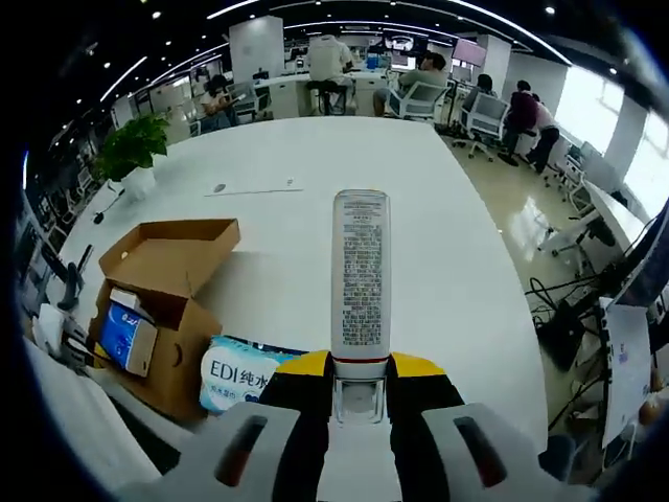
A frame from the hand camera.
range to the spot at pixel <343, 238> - 96 mm
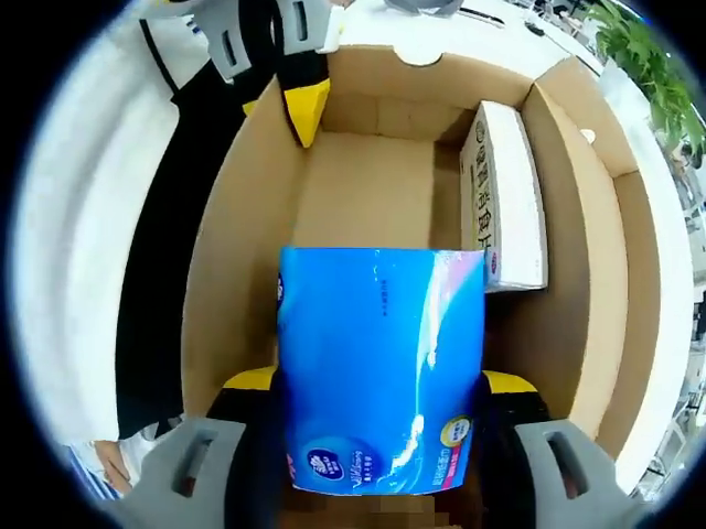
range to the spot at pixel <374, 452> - 84 mm
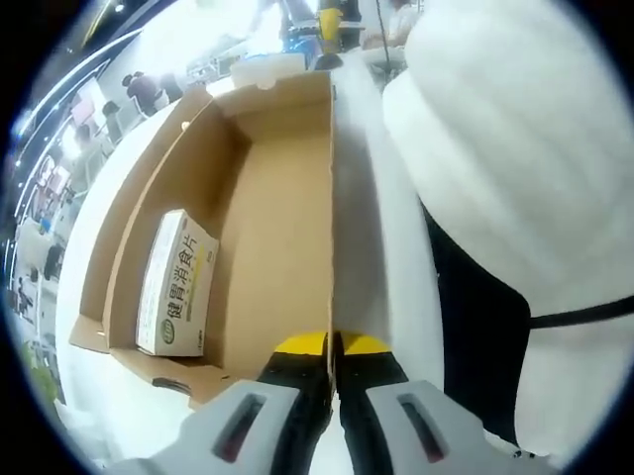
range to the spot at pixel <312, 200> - 201 mm
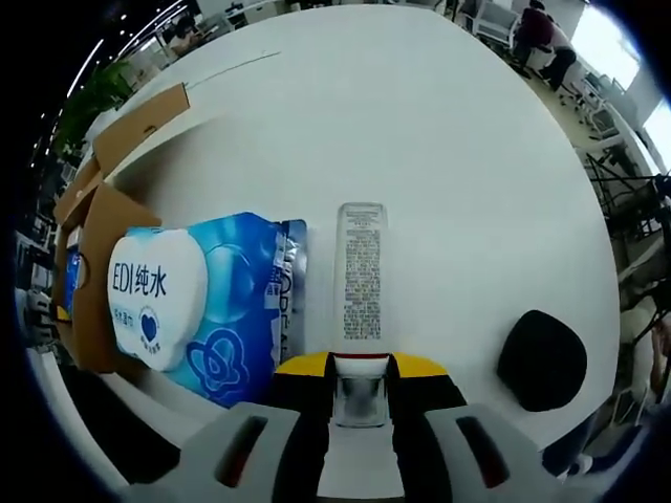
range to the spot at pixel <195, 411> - 138 mm
